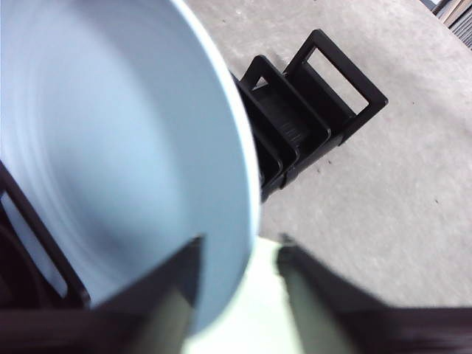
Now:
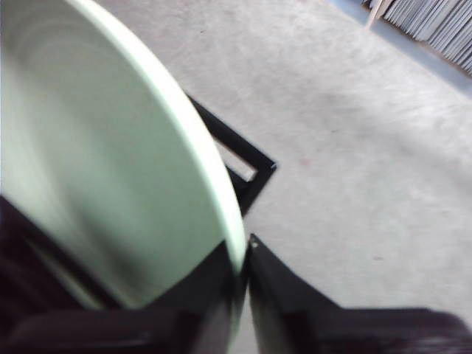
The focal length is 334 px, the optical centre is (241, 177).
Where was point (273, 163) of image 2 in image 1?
[386, 99]
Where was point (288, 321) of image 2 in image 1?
on the gripper
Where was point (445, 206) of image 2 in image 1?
out of view
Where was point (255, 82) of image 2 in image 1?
[354, 50]
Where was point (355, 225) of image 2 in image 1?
[424, 174]
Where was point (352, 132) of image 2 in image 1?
[427, 107]
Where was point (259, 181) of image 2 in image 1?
[369, 112]
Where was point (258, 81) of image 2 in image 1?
[357, 49]
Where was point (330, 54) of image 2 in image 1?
[415, 42]
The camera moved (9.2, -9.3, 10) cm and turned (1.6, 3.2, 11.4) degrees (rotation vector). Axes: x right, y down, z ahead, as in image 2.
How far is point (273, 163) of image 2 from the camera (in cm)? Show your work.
Same point in image 1: (386, 99)
Lens distortion: small
Corrected for the turn = (386, 99) rotated by (-1.6, -3.2, -11.4) degrees = (347, 86)
Shift in y = 86 − 163 = -77 px
Pixels from centre = 86 − 177 = -91 px
Depth = (focal length × move down − pixels from centre × move ahead) / shift = (334 × (-9.3) − (-91) × 10) / (-77) = (-3106.2 − (-910)) / (-77) = -2196.2 / (-77) = 28.5 cm
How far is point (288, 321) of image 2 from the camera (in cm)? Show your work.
Same point in image 1: it moves with the camera, so can't triangulate
Depth ≈ 6.5 cm
